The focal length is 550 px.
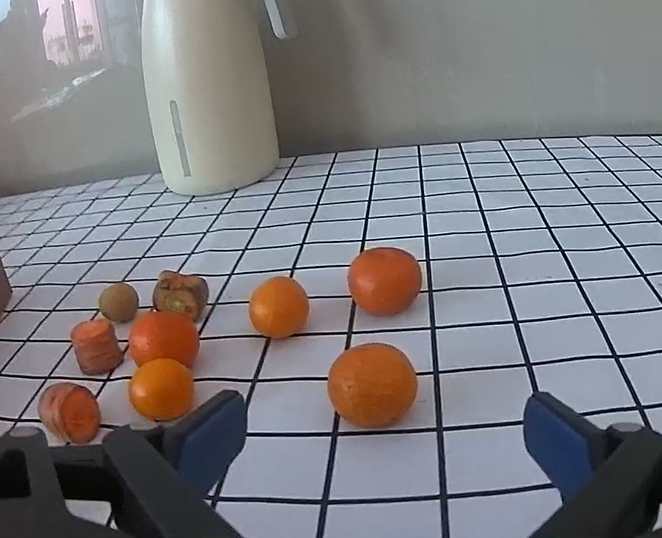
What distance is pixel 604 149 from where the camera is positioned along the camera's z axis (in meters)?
0.55

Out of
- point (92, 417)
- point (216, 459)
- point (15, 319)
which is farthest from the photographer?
point (15, 319)

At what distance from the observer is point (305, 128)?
65.8 centimetres

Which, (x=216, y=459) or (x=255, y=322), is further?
(x=255, y=322)

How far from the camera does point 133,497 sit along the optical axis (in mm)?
71

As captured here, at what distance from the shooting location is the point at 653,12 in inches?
20.73

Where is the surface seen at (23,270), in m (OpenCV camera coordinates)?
(-0.296, 0.001, 0.468)

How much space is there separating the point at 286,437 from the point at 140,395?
7.6 cm

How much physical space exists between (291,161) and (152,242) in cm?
21.1

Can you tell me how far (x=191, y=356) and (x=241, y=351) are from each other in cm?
3.2

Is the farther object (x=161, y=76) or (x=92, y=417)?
(x=161, y=76)

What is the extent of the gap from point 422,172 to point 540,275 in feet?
0.75

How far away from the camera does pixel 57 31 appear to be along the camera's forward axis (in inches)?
25.02

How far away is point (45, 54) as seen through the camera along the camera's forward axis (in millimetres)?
651

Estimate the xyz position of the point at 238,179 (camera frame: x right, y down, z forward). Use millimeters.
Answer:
(-97, -93, 561)

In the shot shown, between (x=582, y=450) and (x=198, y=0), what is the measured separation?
20.54 inches

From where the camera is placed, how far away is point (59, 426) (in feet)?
0.79

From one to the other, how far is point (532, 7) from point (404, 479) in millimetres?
556

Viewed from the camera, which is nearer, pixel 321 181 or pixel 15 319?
pixel 15 319

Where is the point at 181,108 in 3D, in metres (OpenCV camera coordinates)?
(-0.152, -0.159, 0.520)

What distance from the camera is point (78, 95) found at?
2.207 ft

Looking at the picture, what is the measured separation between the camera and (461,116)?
626 mm

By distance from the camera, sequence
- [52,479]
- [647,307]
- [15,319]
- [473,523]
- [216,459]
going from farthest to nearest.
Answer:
[15,319], [647,307], [473,523], [216,459], [52,479]
